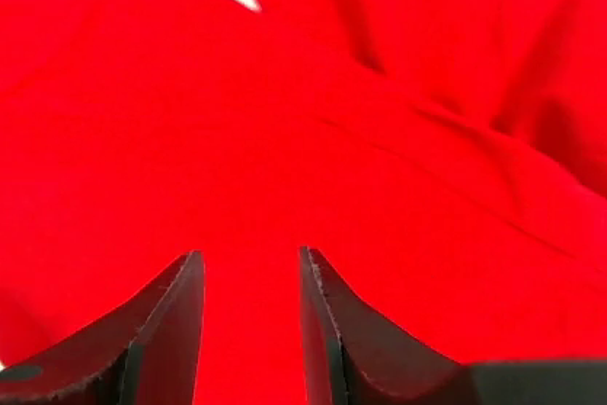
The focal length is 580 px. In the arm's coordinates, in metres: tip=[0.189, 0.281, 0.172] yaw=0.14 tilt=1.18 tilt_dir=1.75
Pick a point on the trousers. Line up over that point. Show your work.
Trousers: pixel (414, 54)
Spot straight below the gripper: (284, 311)
Error right in the image ≈ 0.070 m
Error up in the image ≈ 0.131 m
Image right, in the arm's axes = (cos(yaw), sin(yaw)) = (cos(0.14), sin(0.14)) = (0.990, 0.140)
Image up, in the arm's axes = (-sin(yaw), cos(yaw)) = (-0.140, 0.990)
Move = error right × image right + error up × image up = 0.070 × (0.990, 0.140) + 0.131 × (-0.140, 0.990) = (0.051, 0.139) m
Target = tip + move = (0.189, 0.281) + (0.051, 0.139) = (0.240, 0.420) m
Length of the move = √(0.051² + 0.139²) = 0.148 m
Already lined up (within 0.02 m)? 0.148 ≥ 0.02, so no
